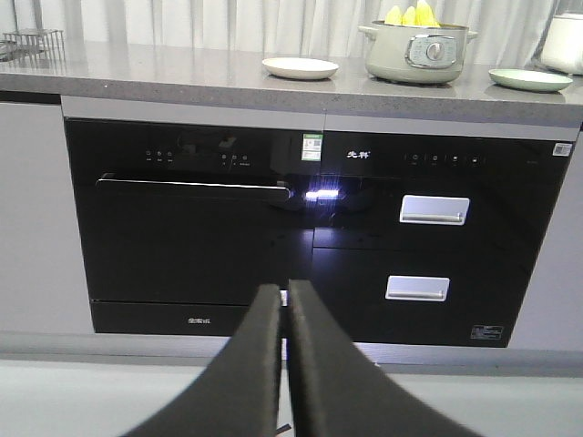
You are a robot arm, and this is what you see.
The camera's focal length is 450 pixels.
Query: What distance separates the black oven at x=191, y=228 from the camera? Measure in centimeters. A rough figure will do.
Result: 112 cm
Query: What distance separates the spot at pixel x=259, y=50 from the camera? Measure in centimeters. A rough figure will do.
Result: 158 cm
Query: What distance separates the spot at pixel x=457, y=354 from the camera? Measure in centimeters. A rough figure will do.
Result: 136 cm
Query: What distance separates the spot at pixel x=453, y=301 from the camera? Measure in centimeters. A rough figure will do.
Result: 126 cm
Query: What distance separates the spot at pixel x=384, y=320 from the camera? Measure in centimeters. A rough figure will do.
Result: 129 cm
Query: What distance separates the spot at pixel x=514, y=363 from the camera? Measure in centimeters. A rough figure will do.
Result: 141 cm
